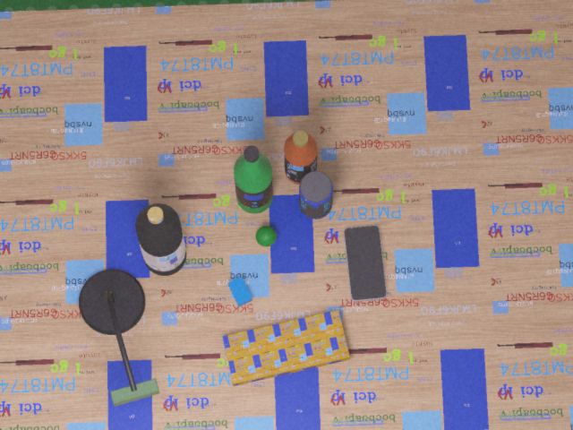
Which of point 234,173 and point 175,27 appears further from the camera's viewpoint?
point 175,27

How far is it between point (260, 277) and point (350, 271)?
0.184 m

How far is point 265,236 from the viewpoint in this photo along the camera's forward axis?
452.0 cm

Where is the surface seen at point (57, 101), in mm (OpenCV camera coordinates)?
(-476, -236, 4644)

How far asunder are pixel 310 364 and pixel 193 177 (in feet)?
1.522

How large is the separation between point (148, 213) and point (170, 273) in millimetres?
303

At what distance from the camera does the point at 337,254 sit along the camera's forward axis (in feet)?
14.933

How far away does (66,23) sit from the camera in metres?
4.690

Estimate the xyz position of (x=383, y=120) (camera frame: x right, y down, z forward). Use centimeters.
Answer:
(20.1, -19.6, 462.8)

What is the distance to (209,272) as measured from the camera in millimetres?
4544

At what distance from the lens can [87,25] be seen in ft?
15.384

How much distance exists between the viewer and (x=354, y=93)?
464.4cm

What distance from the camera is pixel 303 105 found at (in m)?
4.638

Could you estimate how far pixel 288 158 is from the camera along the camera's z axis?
4.450 metres

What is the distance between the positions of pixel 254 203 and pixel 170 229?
26.3 centimetres
